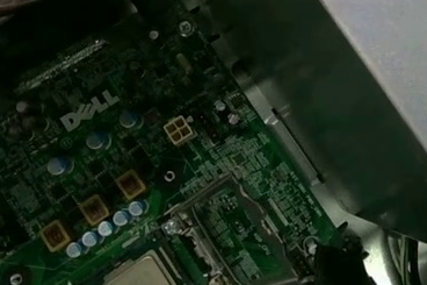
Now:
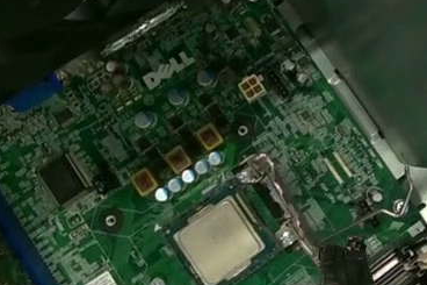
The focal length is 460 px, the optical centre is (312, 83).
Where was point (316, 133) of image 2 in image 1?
[250, 178]
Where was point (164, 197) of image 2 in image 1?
[77, 252]
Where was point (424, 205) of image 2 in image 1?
[366, 254]
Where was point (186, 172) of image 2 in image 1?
[103, 224]
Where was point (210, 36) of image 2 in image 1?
[136, 74]
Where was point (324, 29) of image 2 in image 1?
[261, 67]
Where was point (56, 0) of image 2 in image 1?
out of view
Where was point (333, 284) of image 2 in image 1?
on the gripper
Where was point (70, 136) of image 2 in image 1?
out of view
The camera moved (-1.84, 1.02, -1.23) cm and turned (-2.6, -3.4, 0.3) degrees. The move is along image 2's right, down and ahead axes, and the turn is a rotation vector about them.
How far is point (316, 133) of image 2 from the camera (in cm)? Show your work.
Match in image 1: (250, 178)
Lens distortion: small
Corrected for the turn = (250, 178) rotated by (2.6, 3.4, -0.3) degrees = (278, 156)
Shift in x = 278 − 316 = -38 px
Pixels from centre = 278 − 312 = -34 px
Depth = (focal length × move right − pixels from centre × move ahead) / shift = (460 × (-1.84) − (-34) × (-1.23)) / (-38) = (-846.4 − 41.82) / (-38) = -888.22 / (-38) = 23.4 cm
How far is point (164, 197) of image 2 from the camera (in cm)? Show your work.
Match in image 1: (77, 252)
Lens distortion: small
Corrected for the turn = (77, 252) rotated by (2.6, 3.4, -0.3) degrees = (114, 226)
Shift in x = 114 − 164 = -50 px
Pixels from centre = 114 − 312 = -198 px
Depth = (focal length × move right − pixels from centre × move ahead) / shift = (460 × (-1.84) − (-198) × (-1.23)) / (-50) = (-846.4 − 243.54) / (-50) = -1089.94 / (-50) = 21.8 cm
